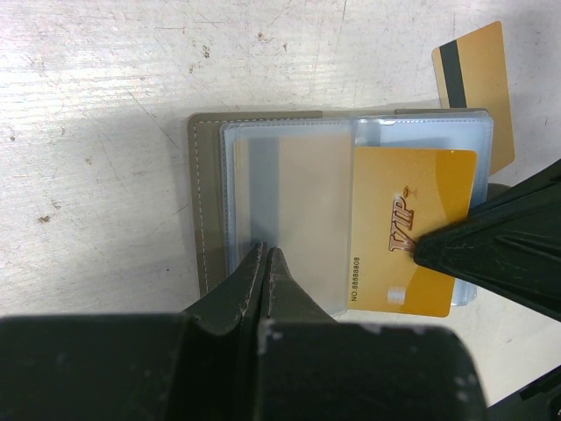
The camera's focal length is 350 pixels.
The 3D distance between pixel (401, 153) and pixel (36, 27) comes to 14 centimetres.
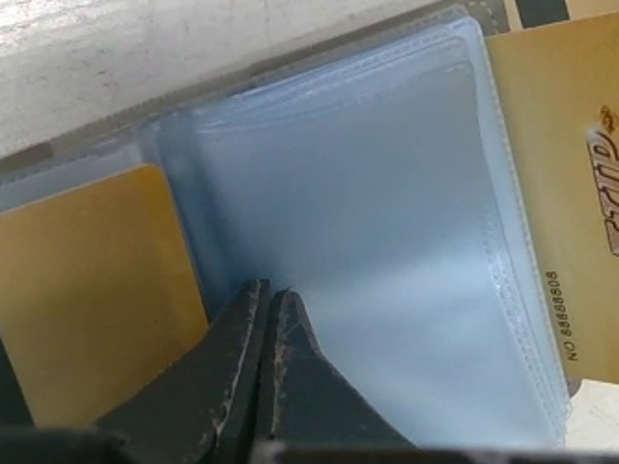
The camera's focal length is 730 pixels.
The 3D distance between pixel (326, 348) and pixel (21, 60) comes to 8 centimetres.
